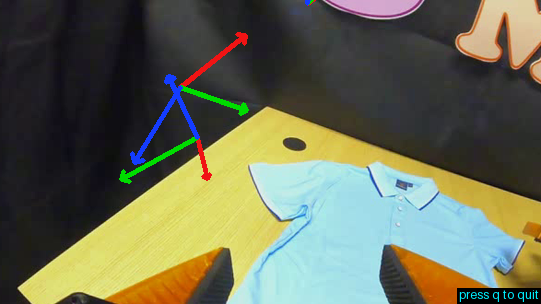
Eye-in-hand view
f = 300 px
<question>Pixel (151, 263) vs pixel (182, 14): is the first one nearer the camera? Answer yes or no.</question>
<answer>yes</answer>
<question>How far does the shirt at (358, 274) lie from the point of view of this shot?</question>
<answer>36.9 cm</answer>
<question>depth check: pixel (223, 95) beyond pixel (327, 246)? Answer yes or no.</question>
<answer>yes</answer>
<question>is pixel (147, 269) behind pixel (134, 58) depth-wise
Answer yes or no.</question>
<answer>no</answer>
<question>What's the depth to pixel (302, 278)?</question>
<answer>35.9 cm</answer>
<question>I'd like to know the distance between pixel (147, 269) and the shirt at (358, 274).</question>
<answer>28.2 cm</answer>
